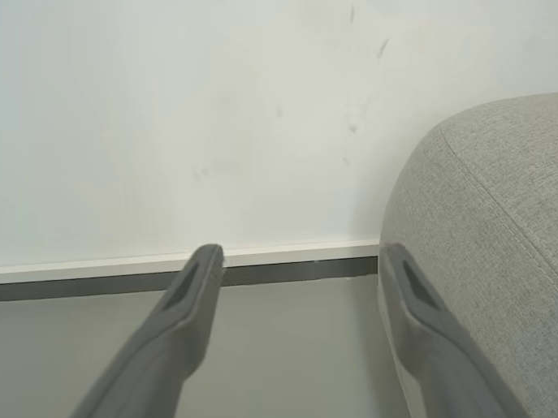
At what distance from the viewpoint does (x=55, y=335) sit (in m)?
0.586

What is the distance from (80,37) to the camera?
1.474 feet

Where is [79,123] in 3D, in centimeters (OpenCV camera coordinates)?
(-23.7, -10.1, 50.0)

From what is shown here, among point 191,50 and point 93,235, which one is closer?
point 191,50

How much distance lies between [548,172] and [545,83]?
0.978 feet

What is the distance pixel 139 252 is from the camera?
1.965 feet

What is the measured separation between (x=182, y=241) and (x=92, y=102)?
0.211m

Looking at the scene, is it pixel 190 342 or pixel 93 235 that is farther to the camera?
pixel 93 235

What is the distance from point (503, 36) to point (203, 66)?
1.095ft

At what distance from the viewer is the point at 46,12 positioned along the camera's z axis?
1.437 ft

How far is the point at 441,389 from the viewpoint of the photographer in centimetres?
6.2

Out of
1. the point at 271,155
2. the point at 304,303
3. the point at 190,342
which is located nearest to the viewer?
the point at 190,342

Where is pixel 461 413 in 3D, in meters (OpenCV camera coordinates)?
(0.029, 0.032, 0.057)

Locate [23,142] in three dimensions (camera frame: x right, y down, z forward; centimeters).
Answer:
(-31.4, -8.1, 51.5)

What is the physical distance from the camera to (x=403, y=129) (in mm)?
484

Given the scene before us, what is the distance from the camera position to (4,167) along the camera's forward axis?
533 millimetres

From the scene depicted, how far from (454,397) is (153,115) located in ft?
1.592

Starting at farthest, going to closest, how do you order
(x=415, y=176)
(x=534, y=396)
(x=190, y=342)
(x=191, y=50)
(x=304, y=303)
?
(x=304, y=303), (x=191, y=50), (x=415, y=176), (x=534, y=396), (x=190, y=342)

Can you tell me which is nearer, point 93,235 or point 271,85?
point 271,85

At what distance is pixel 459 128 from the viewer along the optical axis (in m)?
0.311

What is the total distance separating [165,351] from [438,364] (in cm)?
5.1

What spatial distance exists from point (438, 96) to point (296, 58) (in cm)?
17.2

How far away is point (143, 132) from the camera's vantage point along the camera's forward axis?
0.502 metres
